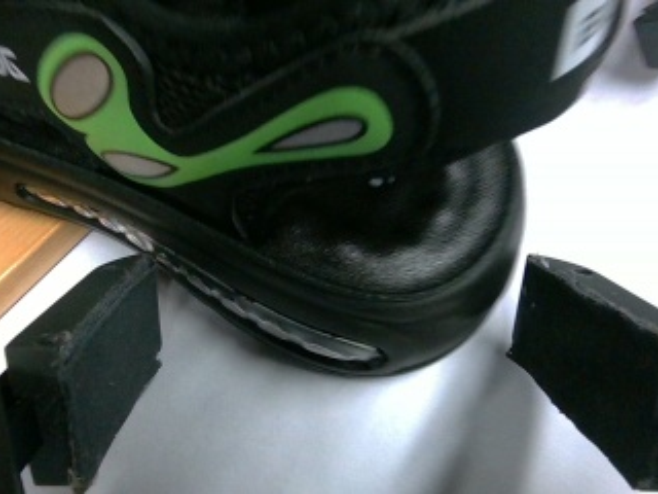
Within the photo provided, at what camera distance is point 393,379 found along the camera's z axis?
0.336 ft

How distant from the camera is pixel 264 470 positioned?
0.305 feet

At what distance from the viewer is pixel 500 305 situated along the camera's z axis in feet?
0.363

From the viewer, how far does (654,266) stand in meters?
0.117

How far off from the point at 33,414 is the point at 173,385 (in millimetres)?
43

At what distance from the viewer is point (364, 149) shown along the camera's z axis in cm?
6.7

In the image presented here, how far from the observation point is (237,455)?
0.308ft

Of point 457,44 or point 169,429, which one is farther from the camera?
point 169,429

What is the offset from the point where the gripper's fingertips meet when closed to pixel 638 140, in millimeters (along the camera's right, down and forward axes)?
(88, -38, 22)

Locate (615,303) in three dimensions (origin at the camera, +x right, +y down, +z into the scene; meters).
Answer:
(0.043, 0.009, 0.070)

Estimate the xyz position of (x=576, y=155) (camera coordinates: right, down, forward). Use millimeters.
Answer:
(71, -26, 133)

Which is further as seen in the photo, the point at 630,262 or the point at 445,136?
the point at 630,262

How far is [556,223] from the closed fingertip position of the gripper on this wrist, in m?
0.060

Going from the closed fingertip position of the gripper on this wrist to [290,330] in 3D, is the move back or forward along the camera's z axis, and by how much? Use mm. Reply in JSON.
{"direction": "back", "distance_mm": 21}

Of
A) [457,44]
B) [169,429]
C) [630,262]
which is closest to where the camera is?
[457,44]

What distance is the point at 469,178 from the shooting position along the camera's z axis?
0.090 m

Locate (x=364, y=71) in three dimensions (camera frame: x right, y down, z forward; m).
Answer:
(0.004, -0.022, 0.057)

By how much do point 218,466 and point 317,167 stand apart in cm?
6.7

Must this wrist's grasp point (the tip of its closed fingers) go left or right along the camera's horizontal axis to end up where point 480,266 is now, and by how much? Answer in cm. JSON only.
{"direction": "right", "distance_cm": 2.5}

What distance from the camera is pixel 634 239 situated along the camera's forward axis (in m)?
0.120

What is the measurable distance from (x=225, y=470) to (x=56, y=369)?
1.94 inches

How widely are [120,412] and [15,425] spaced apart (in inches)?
0.80

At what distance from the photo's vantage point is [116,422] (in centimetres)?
7.2

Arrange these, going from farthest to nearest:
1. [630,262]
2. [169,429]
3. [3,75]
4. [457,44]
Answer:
[630,262] > [169,429] > [3,75] > [457,44]

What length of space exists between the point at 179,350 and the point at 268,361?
2.1 cm

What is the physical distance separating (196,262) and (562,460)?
8.6 cm

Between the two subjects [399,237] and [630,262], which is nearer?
[399,237]
